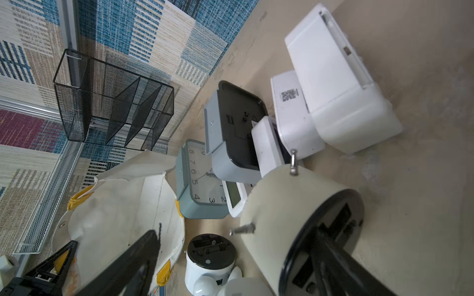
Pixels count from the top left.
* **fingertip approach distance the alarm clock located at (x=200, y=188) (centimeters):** 17
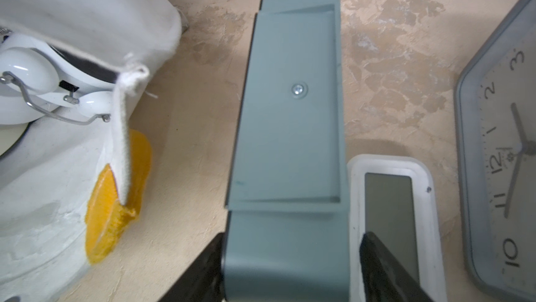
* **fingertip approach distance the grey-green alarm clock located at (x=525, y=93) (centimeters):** 4
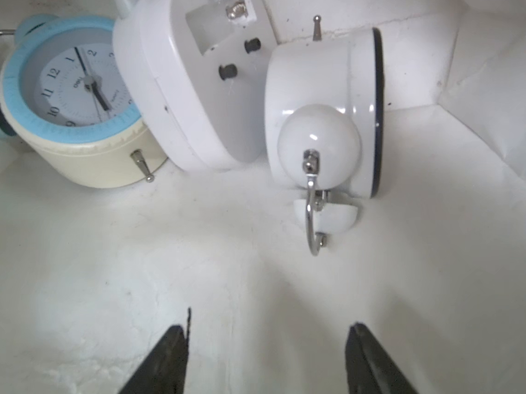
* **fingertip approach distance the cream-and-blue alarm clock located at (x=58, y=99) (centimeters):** 10
